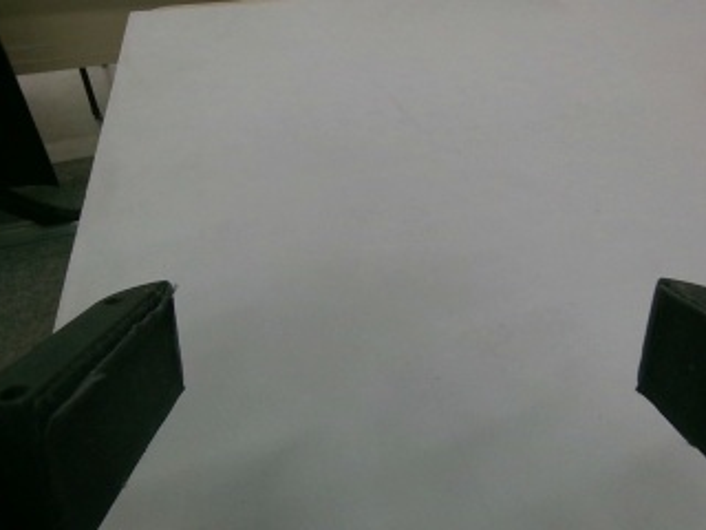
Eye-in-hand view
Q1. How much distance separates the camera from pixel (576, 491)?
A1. 121 mm

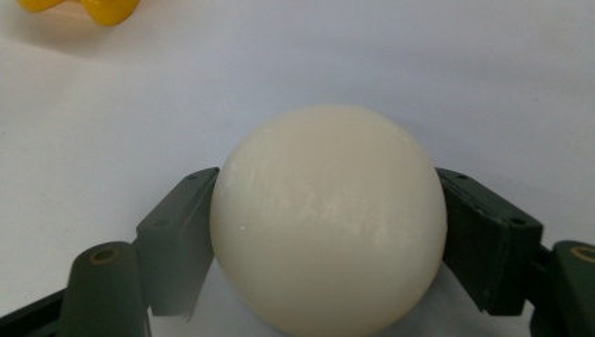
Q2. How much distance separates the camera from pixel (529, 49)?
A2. 130 mm

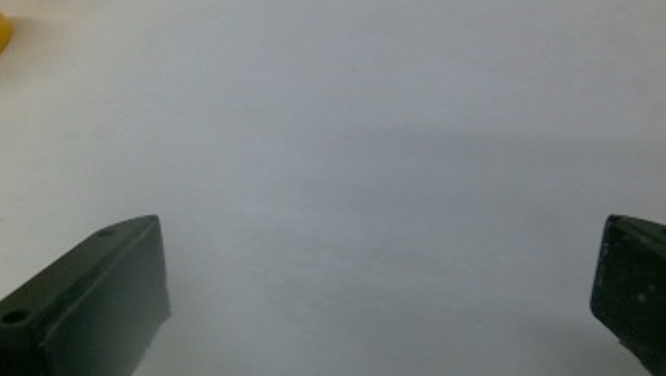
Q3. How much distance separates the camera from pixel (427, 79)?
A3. 178 mm

